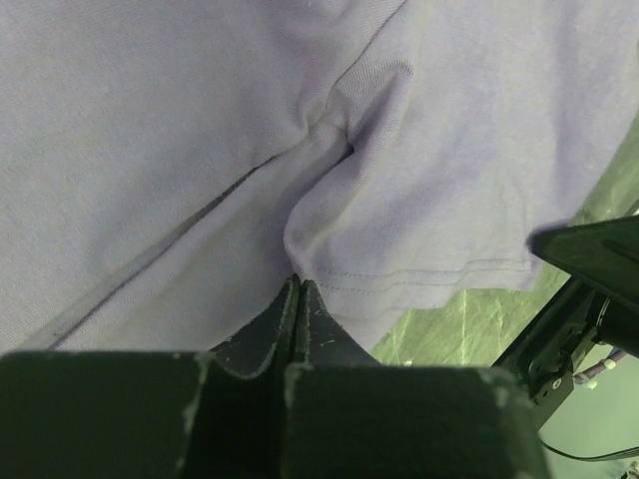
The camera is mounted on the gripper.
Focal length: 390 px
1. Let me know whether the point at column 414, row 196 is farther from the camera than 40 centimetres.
No
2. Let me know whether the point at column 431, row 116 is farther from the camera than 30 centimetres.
No
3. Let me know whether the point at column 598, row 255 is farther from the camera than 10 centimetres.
Yes
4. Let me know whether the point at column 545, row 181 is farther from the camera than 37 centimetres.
No
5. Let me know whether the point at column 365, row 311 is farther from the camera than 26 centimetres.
No
